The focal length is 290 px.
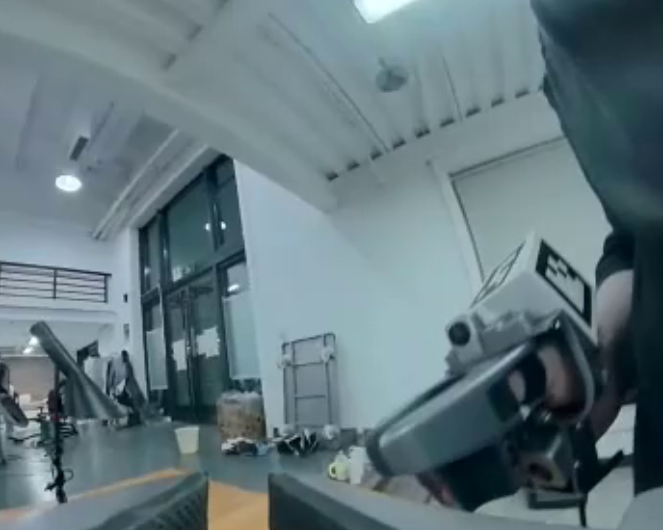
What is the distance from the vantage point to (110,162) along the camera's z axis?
3.947 meters

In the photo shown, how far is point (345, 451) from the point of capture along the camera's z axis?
88.85 inches

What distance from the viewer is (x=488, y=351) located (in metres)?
0.199

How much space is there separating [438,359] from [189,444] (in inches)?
102.91

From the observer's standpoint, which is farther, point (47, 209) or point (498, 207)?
point (47, 209)

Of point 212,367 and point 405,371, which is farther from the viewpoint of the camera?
point 212,367

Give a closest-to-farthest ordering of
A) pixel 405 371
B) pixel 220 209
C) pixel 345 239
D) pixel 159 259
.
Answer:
pixel 405 371 < pixel 345 239 < pixel 220 209 < pixel 159 259

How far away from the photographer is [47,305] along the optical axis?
345.3cm

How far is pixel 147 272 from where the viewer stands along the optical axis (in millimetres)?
4837

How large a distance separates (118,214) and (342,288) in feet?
14.779

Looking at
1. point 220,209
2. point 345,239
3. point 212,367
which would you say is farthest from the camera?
point 220,209

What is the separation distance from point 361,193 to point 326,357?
164.9cm

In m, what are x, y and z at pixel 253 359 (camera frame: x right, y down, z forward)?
(-0.978, 1.214, 3.529)

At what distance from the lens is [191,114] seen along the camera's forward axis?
1601mm

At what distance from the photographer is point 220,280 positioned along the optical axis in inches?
156.54

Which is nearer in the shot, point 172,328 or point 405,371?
point 405,371

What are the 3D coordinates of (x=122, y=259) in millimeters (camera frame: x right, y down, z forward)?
(-4039, -301, 4815)

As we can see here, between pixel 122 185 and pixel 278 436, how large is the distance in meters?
5.052

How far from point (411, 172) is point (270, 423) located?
2.944 meters

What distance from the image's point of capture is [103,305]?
4.413m

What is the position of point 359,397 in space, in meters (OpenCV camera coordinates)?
(0.309, 1.219, 2.598)

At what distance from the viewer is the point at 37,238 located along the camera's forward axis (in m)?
3.631

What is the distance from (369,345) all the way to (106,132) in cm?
462.4
